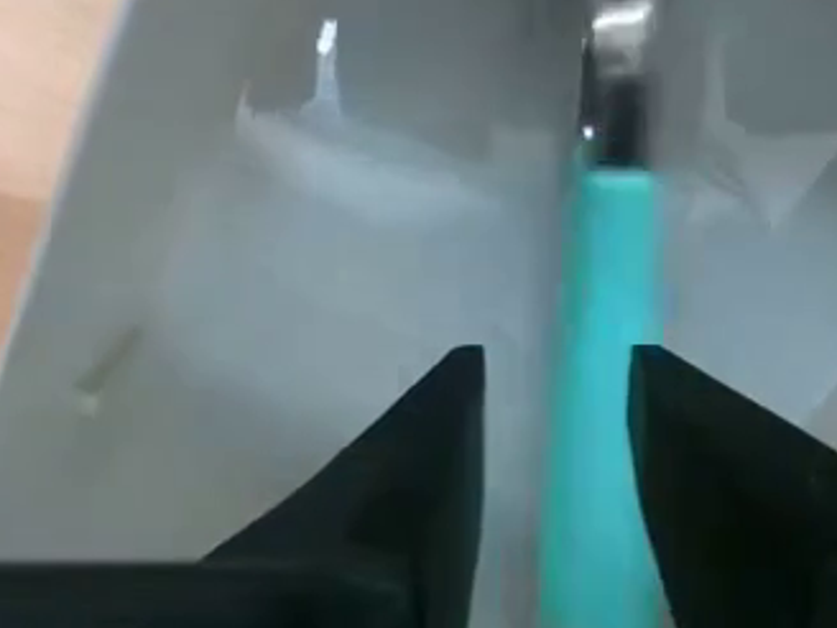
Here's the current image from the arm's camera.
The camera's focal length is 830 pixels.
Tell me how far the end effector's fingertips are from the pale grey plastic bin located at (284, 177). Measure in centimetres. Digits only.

6.7

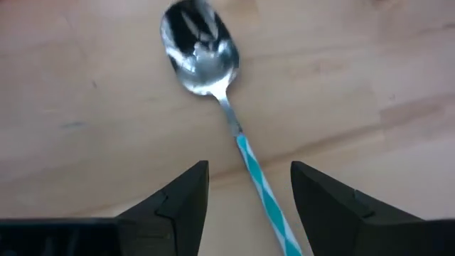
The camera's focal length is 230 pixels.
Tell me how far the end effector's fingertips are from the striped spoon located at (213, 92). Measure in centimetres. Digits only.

4.7

